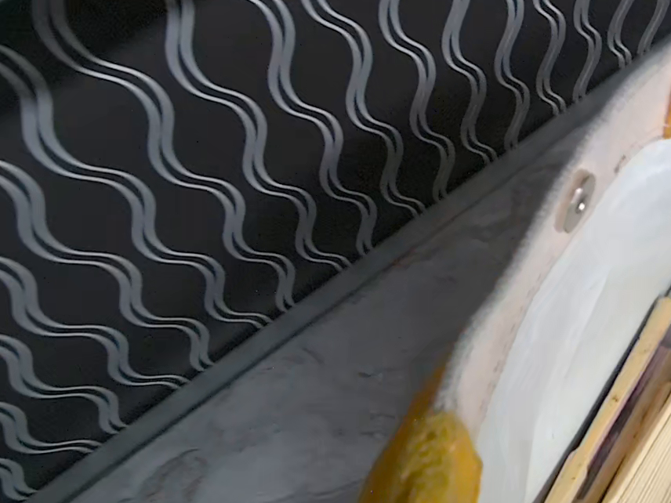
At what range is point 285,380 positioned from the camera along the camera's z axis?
402mm

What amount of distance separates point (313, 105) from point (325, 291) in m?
0.142

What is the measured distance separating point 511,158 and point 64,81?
311 millimetres

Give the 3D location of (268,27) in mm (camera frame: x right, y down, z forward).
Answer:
(-32, -114, 317)

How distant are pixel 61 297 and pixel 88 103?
12.2cm

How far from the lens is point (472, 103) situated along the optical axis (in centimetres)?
40.8

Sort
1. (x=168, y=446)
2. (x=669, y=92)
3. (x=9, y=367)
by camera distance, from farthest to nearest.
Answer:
1. (x=168, y=446)
2. (x=9, y=367)
3. (x=669, y=92)

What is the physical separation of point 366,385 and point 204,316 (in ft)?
0.435

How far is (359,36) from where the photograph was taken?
34.0 cm

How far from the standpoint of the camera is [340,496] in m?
0.345

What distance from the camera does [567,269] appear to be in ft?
0.421

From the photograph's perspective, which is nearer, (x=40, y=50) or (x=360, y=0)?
(x=40, y=50)

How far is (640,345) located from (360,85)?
23.2cm

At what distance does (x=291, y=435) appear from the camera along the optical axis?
1.244 ft

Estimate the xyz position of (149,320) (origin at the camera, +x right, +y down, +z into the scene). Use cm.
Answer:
(-12.5, 4.8, 40.3)

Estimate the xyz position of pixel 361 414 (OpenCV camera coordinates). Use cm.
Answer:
(2.0, 10.8, 36.7)

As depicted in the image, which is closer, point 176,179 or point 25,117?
point 25,117

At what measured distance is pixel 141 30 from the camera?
29.5cm

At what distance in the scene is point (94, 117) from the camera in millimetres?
311

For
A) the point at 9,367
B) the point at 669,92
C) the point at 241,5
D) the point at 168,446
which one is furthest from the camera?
the point at 168,446

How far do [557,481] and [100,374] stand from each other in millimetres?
326

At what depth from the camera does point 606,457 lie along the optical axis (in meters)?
0.239
